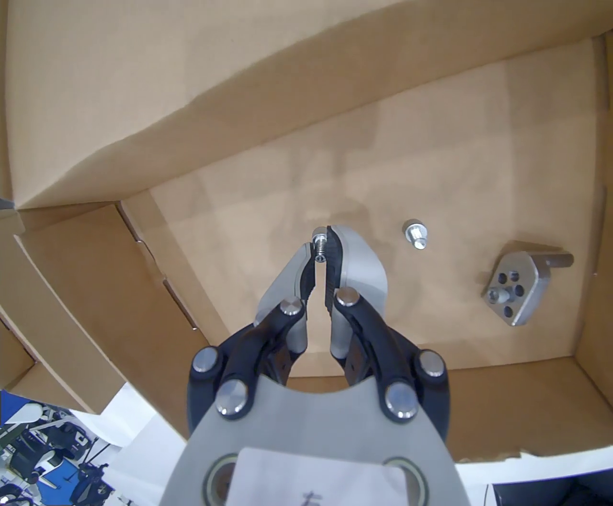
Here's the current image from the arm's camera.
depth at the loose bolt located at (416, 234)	0.135 m
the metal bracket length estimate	0.045 m
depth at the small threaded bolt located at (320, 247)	0.123 m
